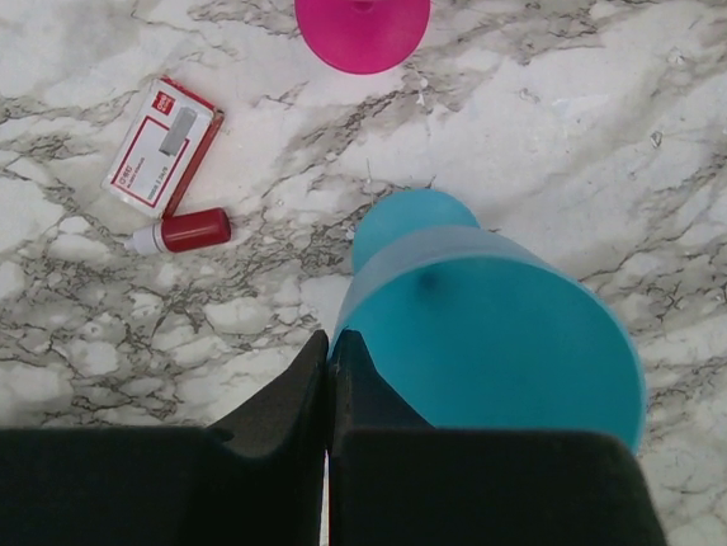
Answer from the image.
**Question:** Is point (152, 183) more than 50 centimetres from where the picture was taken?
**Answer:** Nope

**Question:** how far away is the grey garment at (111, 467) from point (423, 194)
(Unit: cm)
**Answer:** Not in view

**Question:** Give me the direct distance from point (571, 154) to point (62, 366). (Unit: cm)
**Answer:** 33.0

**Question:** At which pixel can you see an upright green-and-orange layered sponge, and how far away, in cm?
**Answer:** Upright green-and-orange layered sponge not found

